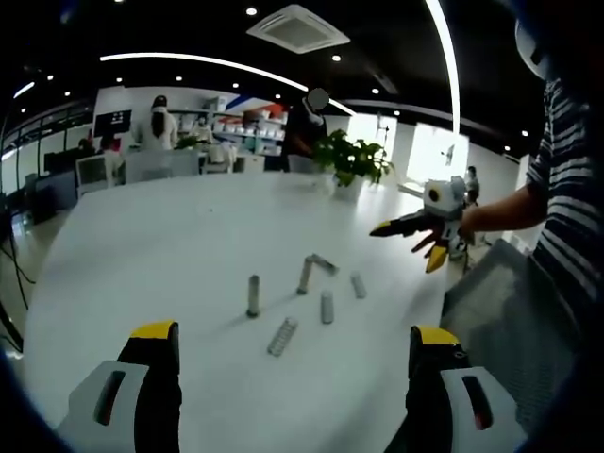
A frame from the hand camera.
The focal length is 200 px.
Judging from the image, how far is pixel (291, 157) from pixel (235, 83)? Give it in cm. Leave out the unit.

411.5

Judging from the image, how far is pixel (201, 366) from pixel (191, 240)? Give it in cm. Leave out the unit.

27.3

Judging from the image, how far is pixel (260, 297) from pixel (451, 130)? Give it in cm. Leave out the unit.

548.3

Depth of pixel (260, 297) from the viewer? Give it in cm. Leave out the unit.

26.0

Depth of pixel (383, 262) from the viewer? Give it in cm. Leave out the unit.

40.2

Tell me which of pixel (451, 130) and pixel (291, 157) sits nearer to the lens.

pixel (291, 157)

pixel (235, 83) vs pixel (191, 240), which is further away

pixel (235, 83)

